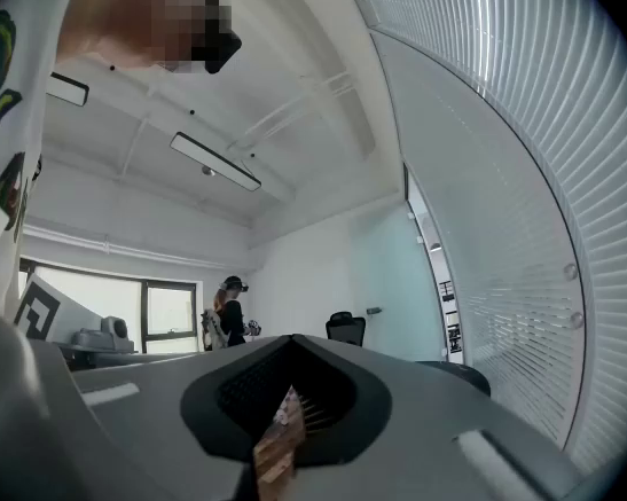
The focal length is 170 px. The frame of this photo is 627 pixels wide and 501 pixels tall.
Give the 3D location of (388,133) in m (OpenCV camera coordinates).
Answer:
(0.841, -1.272, 1.606)

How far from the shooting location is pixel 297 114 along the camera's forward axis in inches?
66.96

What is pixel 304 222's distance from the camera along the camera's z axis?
10.271 feet

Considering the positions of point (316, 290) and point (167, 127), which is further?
point (316, 290)

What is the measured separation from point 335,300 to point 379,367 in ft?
8.479

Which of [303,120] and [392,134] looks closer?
[392,134]

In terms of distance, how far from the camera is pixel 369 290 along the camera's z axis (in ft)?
7.655

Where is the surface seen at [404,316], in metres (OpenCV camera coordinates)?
(1.191, 0.860, 2.047)

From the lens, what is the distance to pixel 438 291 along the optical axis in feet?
6.319

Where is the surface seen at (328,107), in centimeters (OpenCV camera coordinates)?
(23.6, -187.9, 186.5)

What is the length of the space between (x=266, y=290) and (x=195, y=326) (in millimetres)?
1501

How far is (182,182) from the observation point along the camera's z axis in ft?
7.439

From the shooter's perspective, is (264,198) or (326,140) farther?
(264,198)

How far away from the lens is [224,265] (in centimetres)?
272.3

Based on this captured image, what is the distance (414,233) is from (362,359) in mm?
2558

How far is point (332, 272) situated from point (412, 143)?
6.515 feet

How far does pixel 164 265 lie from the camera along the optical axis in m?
2.152

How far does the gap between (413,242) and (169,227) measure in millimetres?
3624

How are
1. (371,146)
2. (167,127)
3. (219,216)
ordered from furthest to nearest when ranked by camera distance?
(219,216)
(371,146)
(167,127)

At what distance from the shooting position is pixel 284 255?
318.1 cm

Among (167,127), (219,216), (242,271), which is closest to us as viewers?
(167,127)

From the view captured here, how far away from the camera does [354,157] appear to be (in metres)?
2.870

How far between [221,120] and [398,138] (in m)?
2.076
